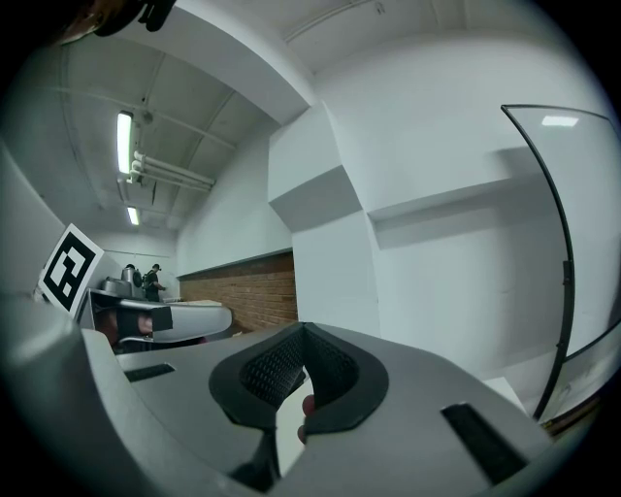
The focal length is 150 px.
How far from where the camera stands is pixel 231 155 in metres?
1.686

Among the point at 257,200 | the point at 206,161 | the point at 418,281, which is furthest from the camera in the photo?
the point at 206,161

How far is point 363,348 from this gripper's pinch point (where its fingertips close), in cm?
5.4

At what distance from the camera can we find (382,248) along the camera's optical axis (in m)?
0.680

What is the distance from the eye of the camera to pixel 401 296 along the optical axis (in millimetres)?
602

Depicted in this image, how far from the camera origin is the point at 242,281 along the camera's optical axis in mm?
1389

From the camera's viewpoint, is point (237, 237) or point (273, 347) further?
point (237, 237)

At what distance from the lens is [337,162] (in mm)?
492

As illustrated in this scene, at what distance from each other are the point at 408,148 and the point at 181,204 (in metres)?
3.780

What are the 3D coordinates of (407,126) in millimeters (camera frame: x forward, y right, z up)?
(492, 463, 575)

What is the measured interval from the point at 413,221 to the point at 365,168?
1.111ft

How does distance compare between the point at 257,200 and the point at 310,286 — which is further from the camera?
the point at 257,200

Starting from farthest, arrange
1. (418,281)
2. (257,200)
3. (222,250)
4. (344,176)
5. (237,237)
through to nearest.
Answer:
(222,250)
(237,237)
(257,200)
(418,281)
(344,176)

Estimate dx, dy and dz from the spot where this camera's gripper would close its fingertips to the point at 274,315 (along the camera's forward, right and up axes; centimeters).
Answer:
(97.4, -26.1, -47.1)

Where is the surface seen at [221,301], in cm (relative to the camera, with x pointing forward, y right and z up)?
(163.3, -108.4, -65.4)

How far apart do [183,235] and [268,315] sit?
3.347 m

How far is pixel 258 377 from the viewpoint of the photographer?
56 mm

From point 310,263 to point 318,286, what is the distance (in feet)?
0.381

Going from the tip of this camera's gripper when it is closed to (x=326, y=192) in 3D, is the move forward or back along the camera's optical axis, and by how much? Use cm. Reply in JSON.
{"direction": "forward", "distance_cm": 46.9}

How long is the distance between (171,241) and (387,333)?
5318mm

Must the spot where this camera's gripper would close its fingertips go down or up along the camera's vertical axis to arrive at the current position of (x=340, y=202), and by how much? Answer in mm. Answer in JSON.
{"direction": "up", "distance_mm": 248}

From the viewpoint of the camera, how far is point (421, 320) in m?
0.529

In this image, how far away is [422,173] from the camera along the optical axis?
460mm

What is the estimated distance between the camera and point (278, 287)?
3.552 ft

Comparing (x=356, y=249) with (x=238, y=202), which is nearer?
(x=356, y=249)

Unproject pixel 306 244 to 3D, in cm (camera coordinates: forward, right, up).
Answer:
(72.9, -1.1, 2.5)

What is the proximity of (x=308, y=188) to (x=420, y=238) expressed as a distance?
1.819 ft
